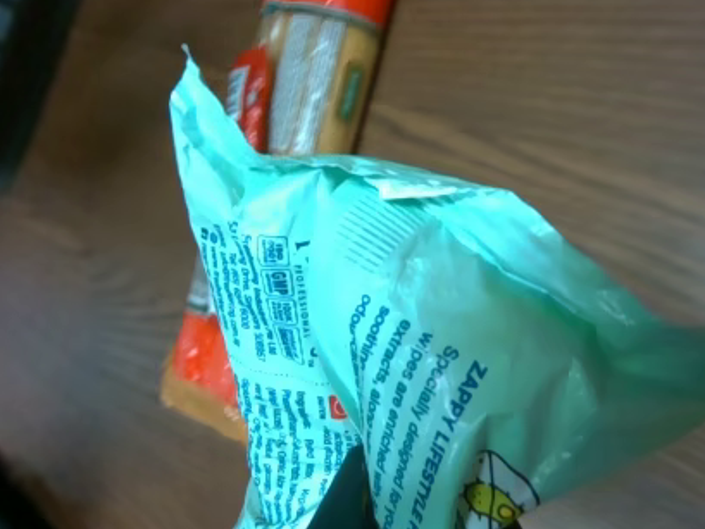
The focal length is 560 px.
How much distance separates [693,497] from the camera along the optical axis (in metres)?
0.207

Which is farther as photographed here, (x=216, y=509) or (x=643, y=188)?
(x=216, y=509)

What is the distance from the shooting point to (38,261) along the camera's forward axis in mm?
510

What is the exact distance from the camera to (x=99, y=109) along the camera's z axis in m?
0.488

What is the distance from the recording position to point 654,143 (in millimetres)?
233

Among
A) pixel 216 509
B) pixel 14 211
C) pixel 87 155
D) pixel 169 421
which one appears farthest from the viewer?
pixel 14 211

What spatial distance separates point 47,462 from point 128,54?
0.329 m

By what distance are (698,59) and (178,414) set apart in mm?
362

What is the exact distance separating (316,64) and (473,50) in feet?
0.279

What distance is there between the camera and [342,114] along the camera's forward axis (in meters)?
0.314

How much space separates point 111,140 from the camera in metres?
0.472

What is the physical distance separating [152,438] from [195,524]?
6.7 centimetres

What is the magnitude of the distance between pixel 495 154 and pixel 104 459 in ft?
1.148

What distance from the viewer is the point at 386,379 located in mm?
74

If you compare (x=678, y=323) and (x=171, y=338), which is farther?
(x=171, y=338)

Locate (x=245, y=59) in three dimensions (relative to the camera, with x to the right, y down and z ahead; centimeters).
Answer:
(-6.0, -11.8, 33.4)

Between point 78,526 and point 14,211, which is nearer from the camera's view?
point 78,526

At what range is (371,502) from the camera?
7.3 centimetres

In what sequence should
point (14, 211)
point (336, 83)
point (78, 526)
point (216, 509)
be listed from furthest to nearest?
point (14, 211), point (78, 526), point (216, 509), point (336, 83)

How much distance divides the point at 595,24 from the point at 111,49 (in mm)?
394

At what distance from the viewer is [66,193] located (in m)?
0.499

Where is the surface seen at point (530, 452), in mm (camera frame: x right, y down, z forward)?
(22, 24, 68)

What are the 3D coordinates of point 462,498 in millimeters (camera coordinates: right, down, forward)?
(14, 29, 67)
